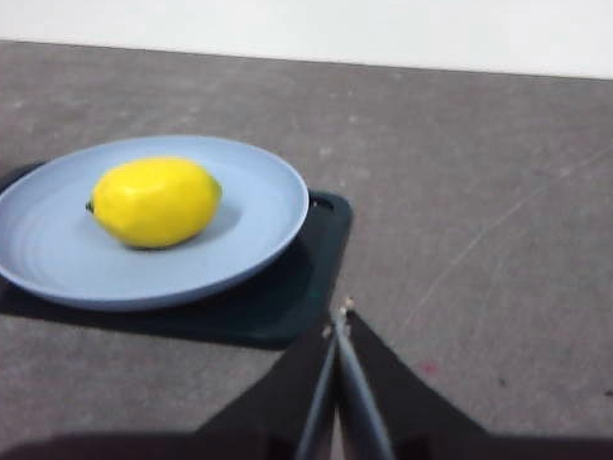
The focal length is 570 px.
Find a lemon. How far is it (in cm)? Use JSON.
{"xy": [157, 201], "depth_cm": 33.4}
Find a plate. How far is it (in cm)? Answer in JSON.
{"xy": [38, 255], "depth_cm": 35.1}
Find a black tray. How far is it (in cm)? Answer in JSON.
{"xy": [291, 293], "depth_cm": 33.4}
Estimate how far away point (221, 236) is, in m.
0.38
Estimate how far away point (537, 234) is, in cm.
40.8
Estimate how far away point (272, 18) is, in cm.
74.7
